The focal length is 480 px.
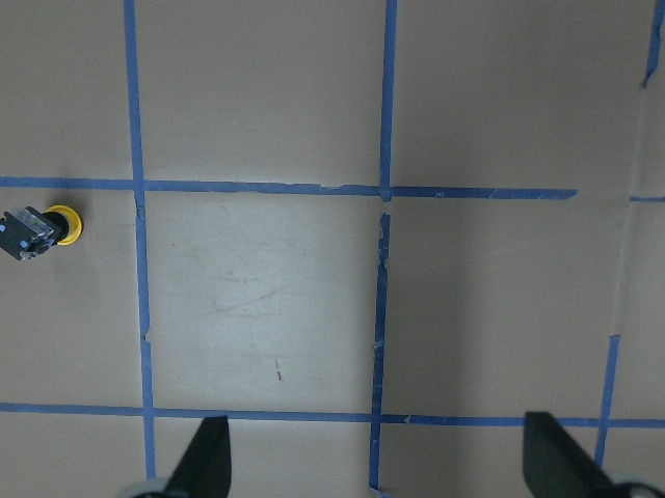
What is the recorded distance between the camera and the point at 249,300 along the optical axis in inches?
19.18

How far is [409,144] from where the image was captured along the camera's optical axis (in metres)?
0.459

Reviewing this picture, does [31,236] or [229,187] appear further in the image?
[229,187]

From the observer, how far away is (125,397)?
1.664ft

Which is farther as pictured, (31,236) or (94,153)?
(94,153)

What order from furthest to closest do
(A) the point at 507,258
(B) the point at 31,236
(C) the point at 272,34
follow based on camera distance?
(A) the point at 507,258, (C) the point at 272,34, (B) the point at 31,236

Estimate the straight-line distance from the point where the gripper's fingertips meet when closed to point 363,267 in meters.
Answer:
0.323

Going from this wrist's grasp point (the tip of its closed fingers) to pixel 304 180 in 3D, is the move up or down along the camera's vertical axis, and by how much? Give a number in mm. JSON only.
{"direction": "up", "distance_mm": 126}

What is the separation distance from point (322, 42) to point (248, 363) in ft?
1.063

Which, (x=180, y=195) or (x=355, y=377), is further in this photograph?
(x=355, y=377)

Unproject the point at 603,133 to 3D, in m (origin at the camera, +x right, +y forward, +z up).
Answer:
(0.253, 0.455, 0.112)

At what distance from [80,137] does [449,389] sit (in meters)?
0.444

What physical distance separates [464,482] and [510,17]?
473mm

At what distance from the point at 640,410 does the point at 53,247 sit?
0.626 m

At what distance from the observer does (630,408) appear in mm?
505

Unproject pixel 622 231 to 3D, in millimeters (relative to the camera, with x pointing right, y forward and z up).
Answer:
(282, 472, 19)

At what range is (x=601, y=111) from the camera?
0.452 meters

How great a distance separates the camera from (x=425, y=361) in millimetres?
497

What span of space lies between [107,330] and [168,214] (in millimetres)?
139

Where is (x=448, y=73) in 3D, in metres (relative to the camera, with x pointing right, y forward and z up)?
(0.105, 0.447, 0.165)

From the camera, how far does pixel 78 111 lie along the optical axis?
1.494 ft

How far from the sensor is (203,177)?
0.466m

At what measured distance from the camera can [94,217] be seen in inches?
18.63

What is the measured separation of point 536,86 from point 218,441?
436mm

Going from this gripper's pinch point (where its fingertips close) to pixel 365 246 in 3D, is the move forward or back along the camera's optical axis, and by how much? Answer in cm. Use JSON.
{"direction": "forward", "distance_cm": 31.6}

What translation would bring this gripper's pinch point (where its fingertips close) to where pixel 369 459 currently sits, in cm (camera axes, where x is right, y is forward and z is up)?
(2.4, 35.7, -16.6)

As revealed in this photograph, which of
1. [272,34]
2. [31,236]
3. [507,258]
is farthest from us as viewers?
[507,258]
